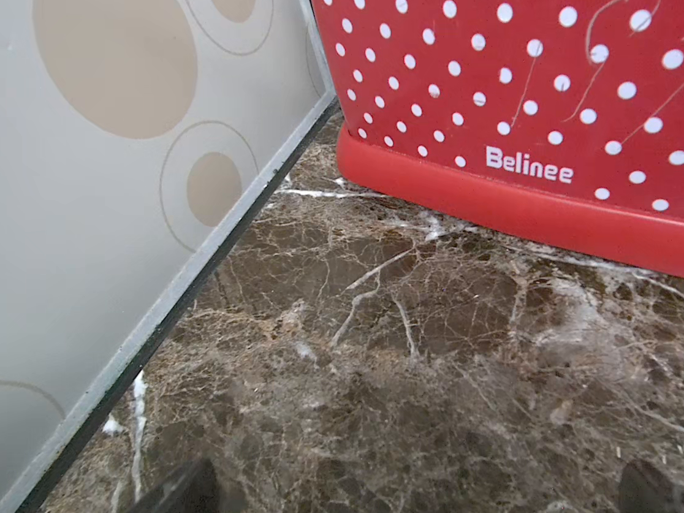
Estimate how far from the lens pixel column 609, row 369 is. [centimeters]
16.9 centimeters
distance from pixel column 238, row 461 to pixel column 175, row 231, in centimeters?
19.3 centimeters
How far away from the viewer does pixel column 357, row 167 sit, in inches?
10.5 inches
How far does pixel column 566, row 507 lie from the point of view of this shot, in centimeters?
14.5 centimeters
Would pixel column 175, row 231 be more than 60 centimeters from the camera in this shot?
No
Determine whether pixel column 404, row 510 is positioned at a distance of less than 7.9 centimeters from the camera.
No
